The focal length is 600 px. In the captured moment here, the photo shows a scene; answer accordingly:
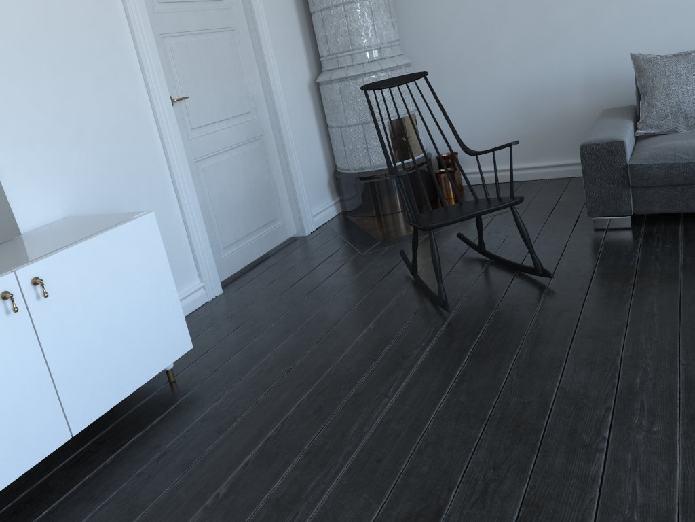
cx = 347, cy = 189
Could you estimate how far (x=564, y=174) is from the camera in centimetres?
431

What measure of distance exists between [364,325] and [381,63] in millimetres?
2105

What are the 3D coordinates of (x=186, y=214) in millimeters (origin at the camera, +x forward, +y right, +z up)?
(3271, -882, -136)

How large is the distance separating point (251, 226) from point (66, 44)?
159 cm

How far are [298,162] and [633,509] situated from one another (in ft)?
10.3

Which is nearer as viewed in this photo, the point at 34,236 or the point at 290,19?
the point at 290,19

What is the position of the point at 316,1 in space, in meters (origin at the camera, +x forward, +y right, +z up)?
(4.20, -0.22, 1.32)

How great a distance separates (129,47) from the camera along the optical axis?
3.05m

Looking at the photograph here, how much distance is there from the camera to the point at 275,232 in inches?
161

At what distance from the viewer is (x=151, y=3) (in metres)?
3.26

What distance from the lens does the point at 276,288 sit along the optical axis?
132 inches

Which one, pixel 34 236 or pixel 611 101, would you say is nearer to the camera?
pixel 611 101

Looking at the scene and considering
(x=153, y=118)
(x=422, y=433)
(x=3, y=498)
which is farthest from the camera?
(x=153, y=118)

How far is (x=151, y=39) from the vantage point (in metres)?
3.14

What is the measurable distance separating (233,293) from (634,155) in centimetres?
231

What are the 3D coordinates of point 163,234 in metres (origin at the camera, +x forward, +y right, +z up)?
(3.16, -0.97, -0.24)

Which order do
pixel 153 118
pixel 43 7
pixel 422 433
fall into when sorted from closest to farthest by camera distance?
pixel 422 433 → pixel 43 7 → pixel 153 118

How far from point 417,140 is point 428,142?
0.40 metres

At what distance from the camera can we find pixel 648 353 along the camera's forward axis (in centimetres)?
202

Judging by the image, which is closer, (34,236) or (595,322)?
(595,322)

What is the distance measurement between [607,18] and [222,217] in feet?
9.15

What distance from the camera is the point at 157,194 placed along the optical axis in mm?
3141

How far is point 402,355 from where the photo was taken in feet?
7.73
